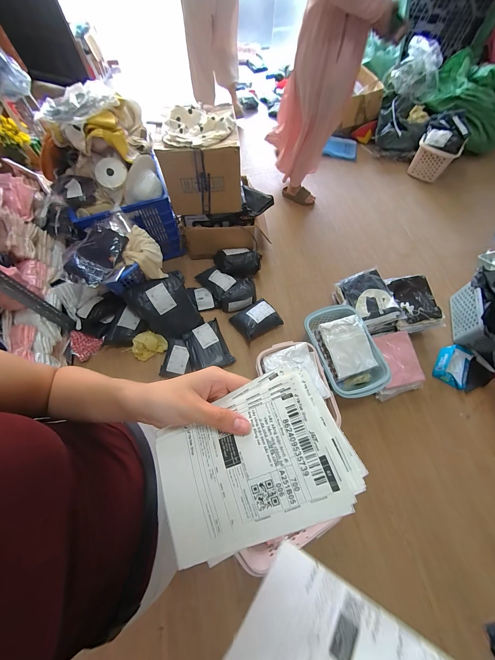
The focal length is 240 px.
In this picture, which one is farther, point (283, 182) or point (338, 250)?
point (283, 182)

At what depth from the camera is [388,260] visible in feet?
5.62

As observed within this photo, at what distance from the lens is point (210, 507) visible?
0.21m

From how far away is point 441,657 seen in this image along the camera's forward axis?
15.8 centimetres

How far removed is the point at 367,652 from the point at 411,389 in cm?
134.1

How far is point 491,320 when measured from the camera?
1.20m

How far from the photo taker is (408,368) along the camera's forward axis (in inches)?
48.03

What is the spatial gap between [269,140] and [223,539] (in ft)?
7.75

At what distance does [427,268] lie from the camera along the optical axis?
1.69 m

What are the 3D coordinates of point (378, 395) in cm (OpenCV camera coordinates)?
(68.3, 34.1, 125.5)

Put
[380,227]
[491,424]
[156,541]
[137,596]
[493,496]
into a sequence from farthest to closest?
[380,227], [491,424], [493,496], [156,541], [137,596]

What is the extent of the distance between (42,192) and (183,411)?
1987mm

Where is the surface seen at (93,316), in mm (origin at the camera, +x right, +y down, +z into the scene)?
(-833, -71, 1303)

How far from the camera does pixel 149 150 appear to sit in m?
1.31

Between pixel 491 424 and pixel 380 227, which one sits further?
pixel 380 227

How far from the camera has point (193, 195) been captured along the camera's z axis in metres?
1.30

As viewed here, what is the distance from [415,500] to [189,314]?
1.41 metres

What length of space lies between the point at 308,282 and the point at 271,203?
1.779 ft

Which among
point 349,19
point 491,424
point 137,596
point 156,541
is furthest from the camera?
point 491,424

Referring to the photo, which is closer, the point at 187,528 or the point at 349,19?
the point at 187,528

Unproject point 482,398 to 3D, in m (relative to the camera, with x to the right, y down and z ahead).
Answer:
(1.297, 0.377, 1.329)

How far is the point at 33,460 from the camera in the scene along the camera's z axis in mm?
202

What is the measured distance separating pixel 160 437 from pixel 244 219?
142.9cm
